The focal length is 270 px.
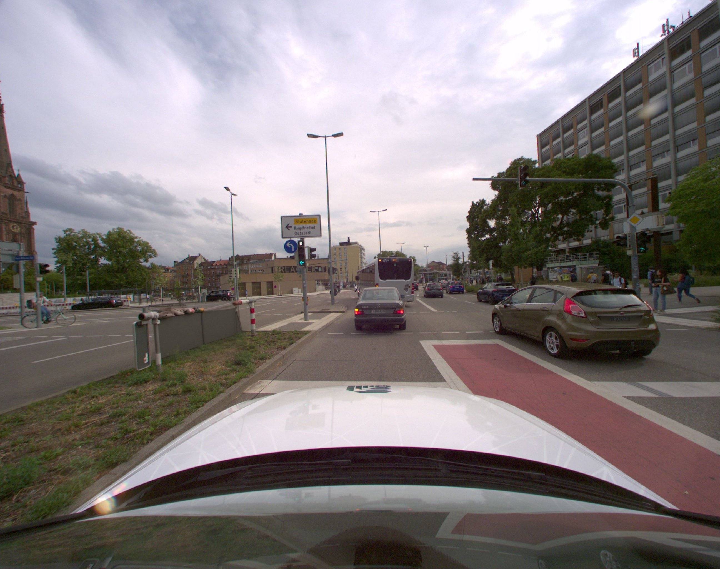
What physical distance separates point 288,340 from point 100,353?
4.60 meters

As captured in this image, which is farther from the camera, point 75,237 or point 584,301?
point 75,237

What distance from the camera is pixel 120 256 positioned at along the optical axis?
74.7 meters

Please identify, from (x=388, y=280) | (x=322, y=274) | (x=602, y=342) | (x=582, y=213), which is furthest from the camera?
(x=322, y=274)

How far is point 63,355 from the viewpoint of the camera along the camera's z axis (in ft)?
21.9

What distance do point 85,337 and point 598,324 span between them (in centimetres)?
1471

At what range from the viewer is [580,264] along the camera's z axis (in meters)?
29.8

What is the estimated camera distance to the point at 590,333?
455cm

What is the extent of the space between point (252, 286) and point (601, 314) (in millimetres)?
56726

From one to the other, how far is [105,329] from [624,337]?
16698 mm

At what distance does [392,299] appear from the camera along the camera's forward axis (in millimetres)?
8683

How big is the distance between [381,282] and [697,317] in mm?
12708

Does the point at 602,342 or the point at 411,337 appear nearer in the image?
the point at 602,342

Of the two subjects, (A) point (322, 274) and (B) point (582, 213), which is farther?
(A) point (322, 274)

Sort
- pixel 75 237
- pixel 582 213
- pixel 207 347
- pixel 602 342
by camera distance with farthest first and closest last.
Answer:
pixel 75 237 > pixel 582 213 > pixel 207 347 > pixel 602 342

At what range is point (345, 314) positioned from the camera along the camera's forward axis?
1424 centimetres

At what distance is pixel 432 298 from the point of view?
81.6 feet

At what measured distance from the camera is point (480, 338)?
724 cm

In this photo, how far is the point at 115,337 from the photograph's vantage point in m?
9.10

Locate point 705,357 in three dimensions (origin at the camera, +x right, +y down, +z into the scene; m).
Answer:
(6.27, 1.35, 4.96)

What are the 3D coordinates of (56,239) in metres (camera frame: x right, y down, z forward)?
(-79.39, -11.12, 69.38)

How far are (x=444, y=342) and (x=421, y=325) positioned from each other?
116 inches

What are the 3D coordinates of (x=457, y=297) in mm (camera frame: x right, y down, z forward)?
(8653, 1362, 25133)
